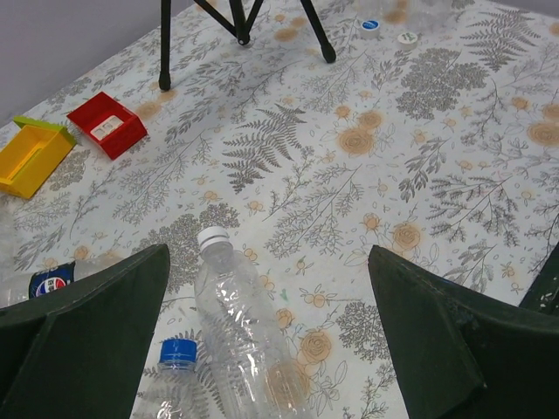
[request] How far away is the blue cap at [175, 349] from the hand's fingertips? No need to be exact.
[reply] roughly 182 millimeters
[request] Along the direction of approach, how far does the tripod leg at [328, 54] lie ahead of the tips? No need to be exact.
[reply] roughly 423 millimeters
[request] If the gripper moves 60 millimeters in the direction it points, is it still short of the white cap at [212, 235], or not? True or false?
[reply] true
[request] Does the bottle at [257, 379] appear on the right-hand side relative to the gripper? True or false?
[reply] false
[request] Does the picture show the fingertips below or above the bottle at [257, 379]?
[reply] above
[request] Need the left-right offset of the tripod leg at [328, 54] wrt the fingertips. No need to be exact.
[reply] 82 millimeters right
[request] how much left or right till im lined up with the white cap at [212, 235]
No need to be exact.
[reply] 58 millimeters left
